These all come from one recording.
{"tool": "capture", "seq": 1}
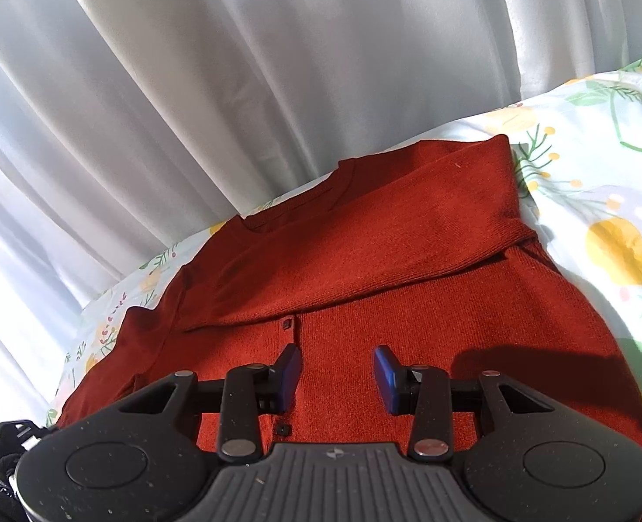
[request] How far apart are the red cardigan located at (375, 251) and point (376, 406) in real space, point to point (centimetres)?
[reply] 12.4
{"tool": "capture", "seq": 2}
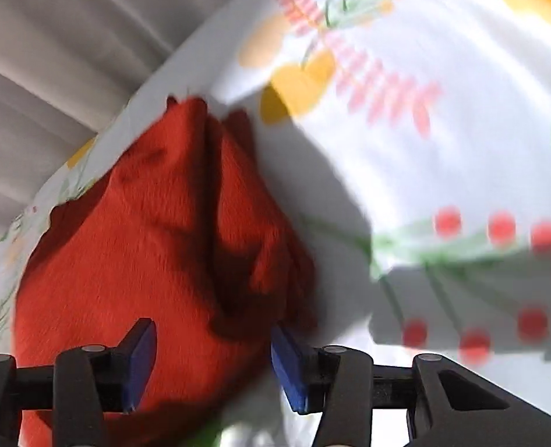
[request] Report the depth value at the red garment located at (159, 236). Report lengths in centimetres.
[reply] 21.5
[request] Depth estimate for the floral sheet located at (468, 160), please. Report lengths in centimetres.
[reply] 17.5
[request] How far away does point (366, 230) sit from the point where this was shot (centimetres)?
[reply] 19.5
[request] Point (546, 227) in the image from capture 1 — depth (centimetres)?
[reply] 21.0
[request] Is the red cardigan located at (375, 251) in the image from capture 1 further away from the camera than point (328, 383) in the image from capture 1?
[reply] Yes
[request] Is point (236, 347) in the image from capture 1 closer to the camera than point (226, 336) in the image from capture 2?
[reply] No
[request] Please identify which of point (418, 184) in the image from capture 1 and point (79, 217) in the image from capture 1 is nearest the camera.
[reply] point (418, 184) in the image from capture 1
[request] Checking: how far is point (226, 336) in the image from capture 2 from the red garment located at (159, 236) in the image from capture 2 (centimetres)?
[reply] 7.1
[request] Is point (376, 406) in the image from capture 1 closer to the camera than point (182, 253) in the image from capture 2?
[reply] Yes
